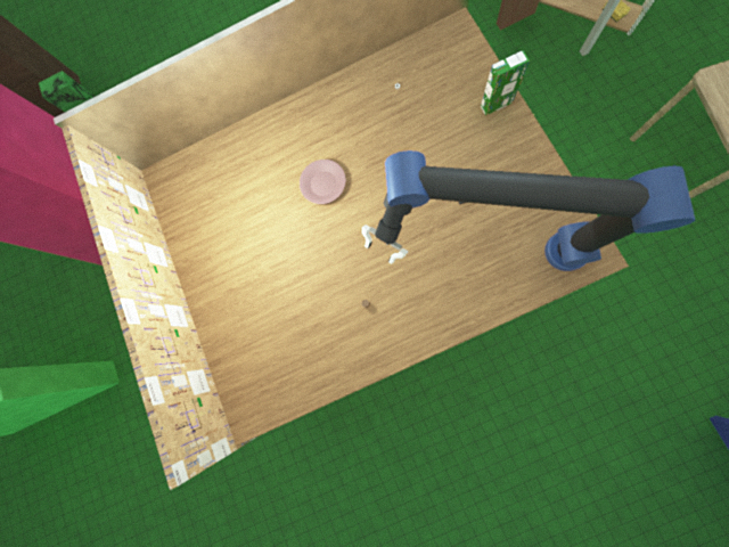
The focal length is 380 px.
**depth from camera for the box located at x=504, y=82
Give it in m. Format: JSON**
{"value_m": 1.10}

**Please report the distance between the lens and the plate located at x=322, y=181. Give it in m. Format: JSON**
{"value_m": 1.28}

**In terms of distance from the camera, does the surface at x=310, y=198 exceed the surface at x=407, y=207? Format: JSON**
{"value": true}

**is the surface at x=568, y=452 closer than 0.7 metres to the camera
Format: JSON**
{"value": false}

**Quick one: the surface at x=531, y=83 nearer the lens than the surface at x=385, y=203? Format: JSON**
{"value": false}

